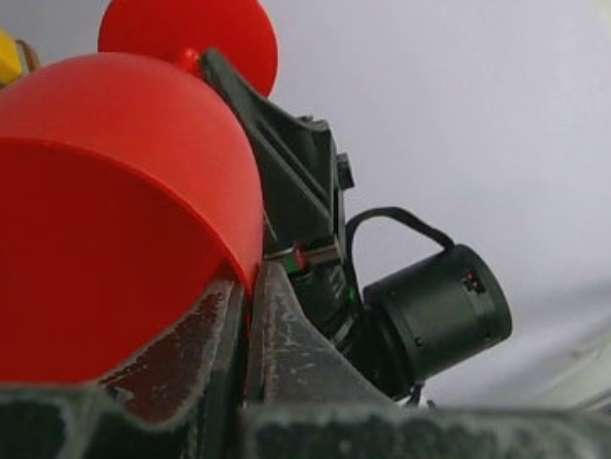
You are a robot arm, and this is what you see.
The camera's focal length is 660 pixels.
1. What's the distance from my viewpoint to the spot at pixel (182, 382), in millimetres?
80 mm
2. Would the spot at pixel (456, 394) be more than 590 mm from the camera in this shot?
yep
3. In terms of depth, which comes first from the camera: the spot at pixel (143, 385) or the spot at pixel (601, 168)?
the spot at pixel (143, 385)
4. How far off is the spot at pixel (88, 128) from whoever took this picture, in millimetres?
120 mm
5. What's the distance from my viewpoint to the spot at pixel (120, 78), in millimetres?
138 mm
